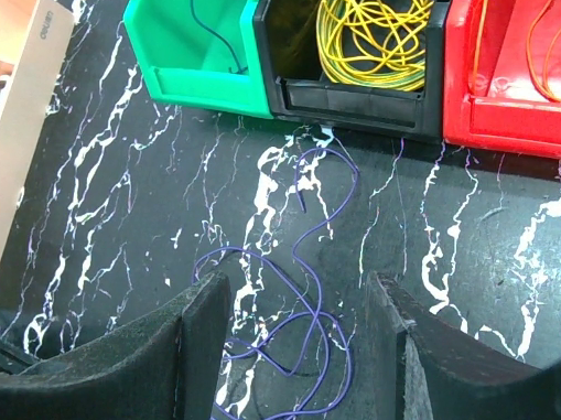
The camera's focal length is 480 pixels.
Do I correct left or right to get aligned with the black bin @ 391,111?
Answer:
Right
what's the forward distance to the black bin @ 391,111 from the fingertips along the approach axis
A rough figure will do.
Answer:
147 millimeters
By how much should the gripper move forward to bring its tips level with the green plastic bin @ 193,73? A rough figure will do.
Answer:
231 millimeters
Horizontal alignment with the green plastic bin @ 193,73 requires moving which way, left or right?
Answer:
Left
